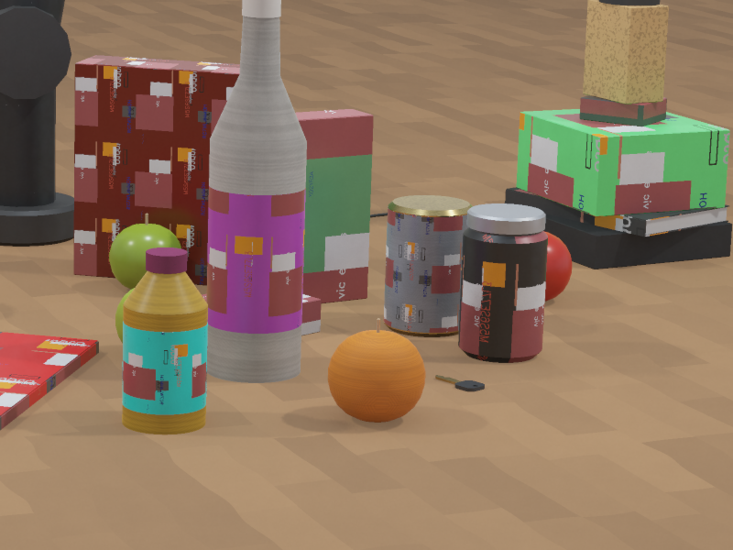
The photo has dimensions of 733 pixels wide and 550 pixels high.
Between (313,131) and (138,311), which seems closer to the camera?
(138,311)

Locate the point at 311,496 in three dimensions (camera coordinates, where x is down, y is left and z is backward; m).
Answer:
(0.149, 0.037, -1.623)

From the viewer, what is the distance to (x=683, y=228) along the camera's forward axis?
2.36m

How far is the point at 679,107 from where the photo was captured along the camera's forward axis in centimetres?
334.3

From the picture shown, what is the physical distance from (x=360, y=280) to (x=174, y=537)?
67.0 cm

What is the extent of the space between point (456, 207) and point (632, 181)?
34.5 cm

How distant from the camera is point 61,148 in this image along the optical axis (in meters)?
2.87

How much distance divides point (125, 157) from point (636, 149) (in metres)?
0.50

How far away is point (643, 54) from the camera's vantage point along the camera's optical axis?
2.36 metres

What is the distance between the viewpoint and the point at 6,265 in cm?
226.2

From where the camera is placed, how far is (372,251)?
2.37 meters

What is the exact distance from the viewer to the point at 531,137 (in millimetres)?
2421

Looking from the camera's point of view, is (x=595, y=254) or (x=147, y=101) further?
(x=595, y=254)

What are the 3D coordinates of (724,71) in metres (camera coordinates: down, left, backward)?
(-0.312, -0.550, -3.708)

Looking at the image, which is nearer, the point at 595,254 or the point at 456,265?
the point at 456,265

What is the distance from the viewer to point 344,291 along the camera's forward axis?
2.17 metres

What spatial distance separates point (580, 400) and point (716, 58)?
2070mm
